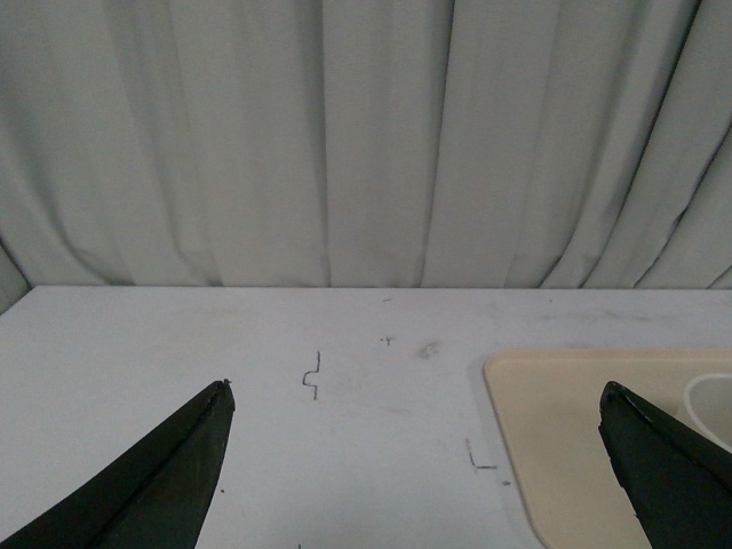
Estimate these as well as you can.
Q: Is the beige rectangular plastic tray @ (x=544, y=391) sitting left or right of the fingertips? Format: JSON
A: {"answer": "right"}
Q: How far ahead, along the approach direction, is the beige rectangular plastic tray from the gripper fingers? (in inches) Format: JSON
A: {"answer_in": 10.1}
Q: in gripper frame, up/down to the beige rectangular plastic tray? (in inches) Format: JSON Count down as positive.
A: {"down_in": 9.8}
